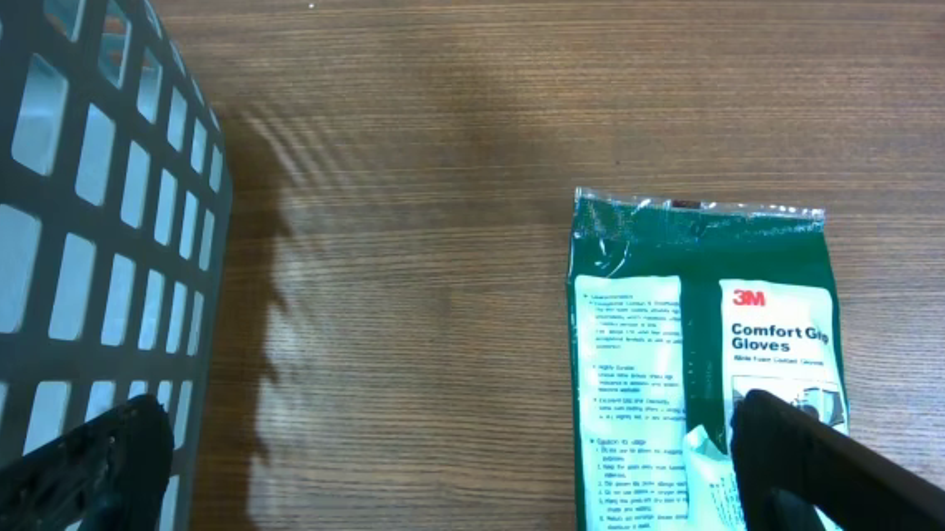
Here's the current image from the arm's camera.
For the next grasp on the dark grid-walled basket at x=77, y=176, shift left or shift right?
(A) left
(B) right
(A) left
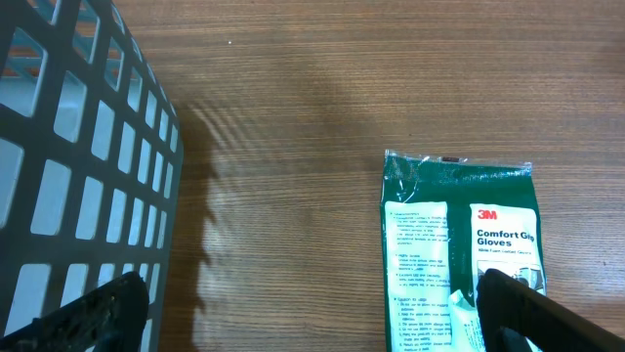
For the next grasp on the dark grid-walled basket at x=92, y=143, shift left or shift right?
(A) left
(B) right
(A) left
